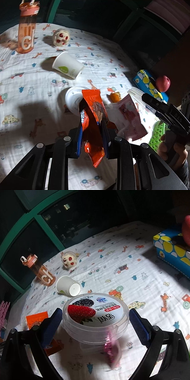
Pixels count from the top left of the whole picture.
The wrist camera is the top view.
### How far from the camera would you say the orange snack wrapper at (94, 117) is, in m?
0.111 meters, roughly.

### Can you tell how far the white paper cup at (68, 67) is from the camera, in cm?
Somewhere near 24.7 centimeters.

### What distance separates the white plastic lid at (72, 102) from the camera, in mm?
Estimated at 241 millimeters.

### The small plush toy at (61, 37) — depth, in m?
Estimated at 0.307 meters.

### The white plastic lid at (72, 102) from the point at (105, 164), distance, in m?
0.192 meters or so.

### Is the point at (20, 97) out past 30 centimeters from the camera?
no

